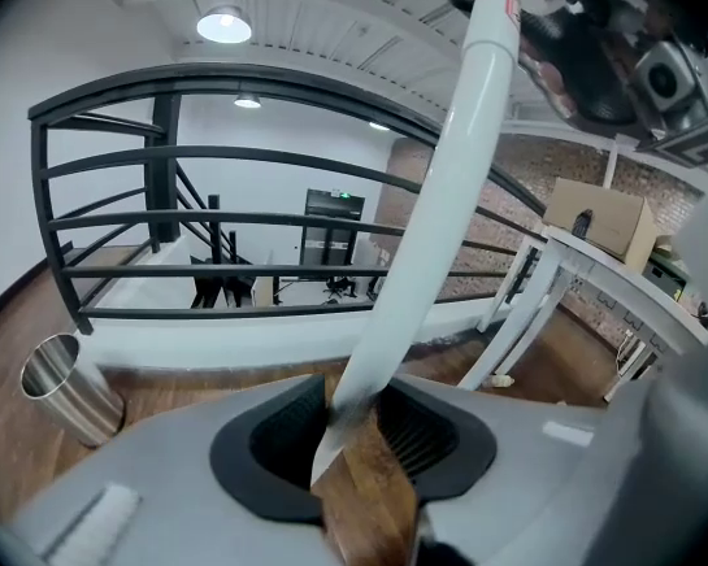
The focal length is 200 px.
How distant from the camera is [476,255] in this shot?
11.173ft

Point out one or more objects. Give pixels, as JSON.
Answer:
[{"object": "smooth round white pole", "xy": [450, 190]}]

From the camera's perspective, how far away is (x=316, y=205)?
18.040ft

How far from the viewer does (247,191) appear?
14.248ft

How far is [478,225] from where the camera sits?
3298mm

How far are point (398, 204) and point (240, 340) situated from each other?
18.186ft

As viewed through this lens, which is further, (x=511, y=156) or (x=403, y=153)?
(x=403, y=153)

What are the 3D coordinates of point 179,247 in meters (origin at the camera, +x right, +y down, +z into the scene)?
(-1.411, -0.288, 1.254)

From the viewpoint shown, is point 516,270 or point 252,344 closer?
point 252,344

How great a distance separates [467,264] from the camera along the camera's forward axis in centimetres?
359.5

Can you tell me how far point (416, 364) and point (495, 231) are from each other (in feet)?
10.790

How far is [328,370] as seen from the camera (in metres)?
0.790

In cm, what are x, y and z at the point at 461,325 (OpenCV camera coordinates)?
(72.0, 28.3, 121.1)

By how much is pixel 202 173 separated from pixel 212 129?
43.99 inches

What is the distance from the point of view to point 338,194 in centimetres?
548.2

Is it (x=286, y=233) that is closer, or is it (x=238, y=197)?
(x=238, y=197)

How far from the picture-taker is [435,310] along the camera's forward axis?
1.166 m

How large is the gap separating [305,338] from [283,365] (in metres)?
0.151
